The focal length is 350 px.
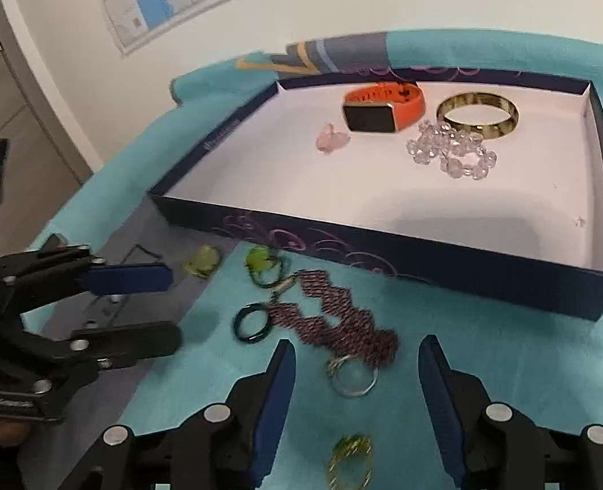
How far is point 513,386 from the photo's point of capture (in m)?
0.104

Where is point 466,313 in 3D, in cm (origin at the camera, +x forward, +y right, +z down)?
(13.2, 6.8, 2.9)

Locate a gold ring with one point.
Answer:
(350, 466)

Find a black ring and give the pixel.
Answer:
(253, 321)

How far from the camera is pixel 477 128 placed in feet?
0.654

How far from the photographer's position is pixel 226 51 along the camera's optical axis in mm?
478

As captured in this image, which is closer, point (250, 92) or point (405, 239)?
point (405, 239)

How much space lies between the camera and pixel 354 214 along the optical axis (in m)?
0.198

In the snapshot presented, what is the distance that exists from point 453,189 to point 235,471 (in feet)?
0.578

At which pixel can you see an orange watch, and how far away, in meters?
(381, 110), 0.234 meters

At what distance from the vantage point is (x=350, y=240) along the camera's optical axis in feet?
0.503

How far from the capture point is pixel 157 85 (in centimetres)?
65.5

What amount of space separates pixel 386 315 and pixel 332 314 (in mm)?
25

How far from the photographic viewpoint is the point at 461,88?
0.779 ft

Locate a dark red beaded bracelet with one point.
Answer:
(341, 318)

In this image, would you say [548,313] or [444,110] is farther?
[444,110]

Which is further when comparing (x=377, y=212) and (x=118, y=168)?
(x=118, y=168)

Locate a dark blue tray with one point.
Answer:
[409, 261]

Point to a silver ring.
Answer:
(352, 378)

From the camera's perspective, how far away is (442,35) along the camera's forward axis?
27.9 centimetres

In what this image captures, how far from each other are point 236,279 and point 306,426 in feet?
0.322

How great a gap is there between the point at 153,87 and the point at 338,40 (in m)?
0.501

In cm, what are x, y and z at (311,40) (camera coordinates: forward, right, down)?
(37.6, 0.4, -25.0)
